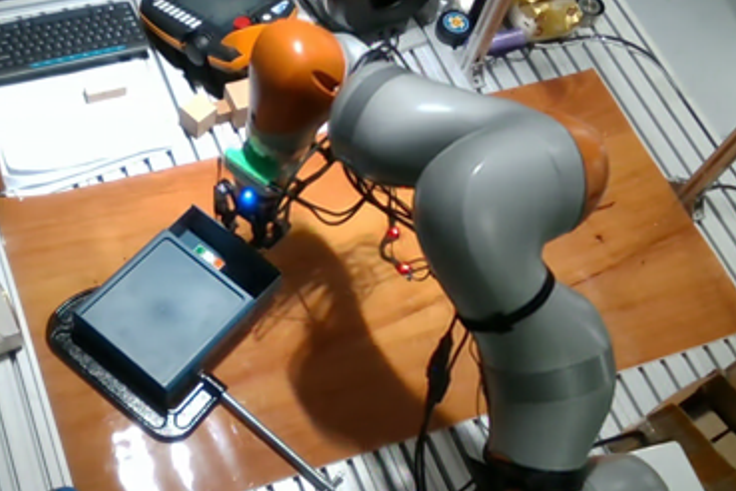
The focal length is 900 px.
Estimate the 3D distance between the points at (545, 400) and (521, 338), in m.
0.072
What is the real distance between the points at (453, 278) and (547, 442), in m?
0.200
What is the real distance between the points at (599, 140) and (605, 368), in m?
0.233
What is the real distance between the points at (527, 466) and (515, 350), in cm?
12.5
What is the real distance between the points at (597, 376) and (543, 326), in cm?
8.4
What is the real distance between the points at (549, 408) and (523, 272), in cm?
15.1
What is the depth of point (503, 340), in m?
0.930
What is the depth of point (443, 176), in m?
0.887
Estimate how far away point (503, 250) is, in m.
0.875
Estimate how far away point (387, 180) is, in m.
1.048
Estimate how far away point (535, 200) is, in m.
0.871
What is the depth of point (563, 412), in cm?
93.0
